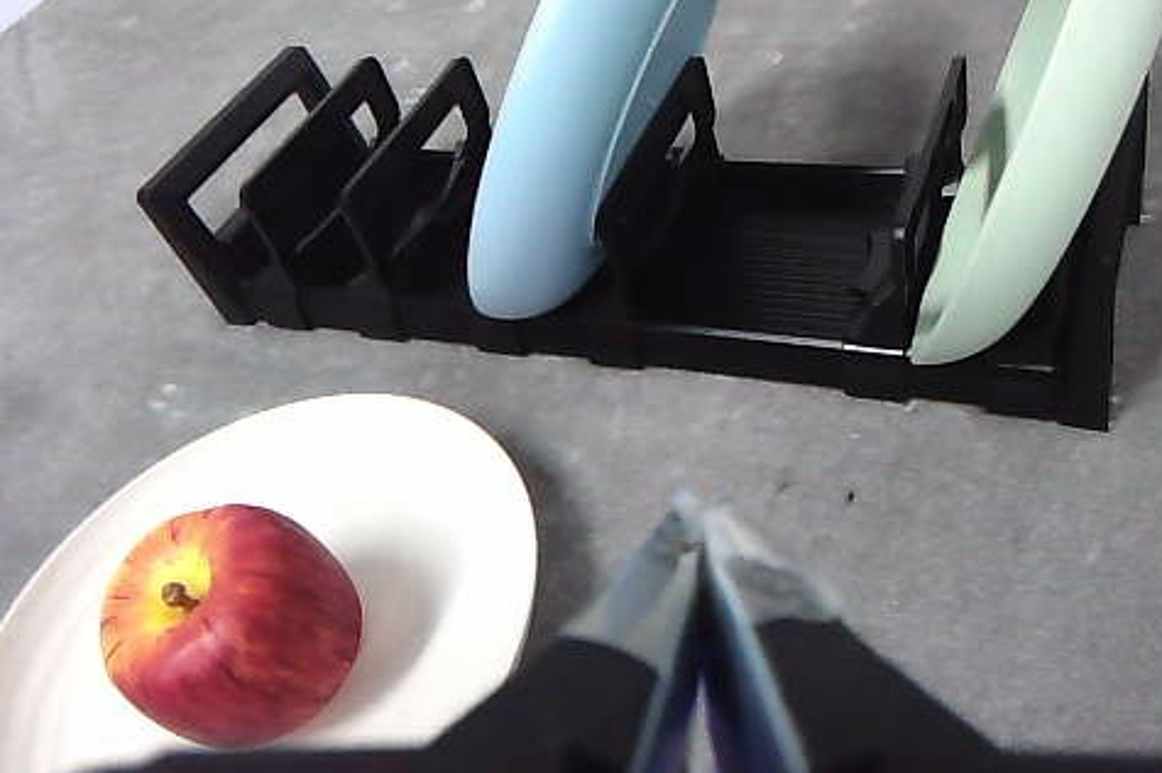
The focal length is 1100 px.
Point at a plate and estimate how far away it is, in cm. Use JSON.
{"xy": [627, 6], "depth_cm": 33.0}
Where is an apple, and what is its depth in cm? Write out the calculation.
Position in the image: (231, 625)
Edge pixels: (143, 539), (317, 714)
Apparent size = √((317 − 143)² + (714 − 539)²) = 247 px
Real size ≈ 7.6 cm
Depth = focal length × real size / apparent size = 1100 × 7.6 / 247 = 33.8 cm
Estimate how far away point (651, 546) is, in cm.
11.7
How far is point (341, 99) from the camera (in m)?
0.52
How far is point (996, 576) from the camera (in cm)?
34.5
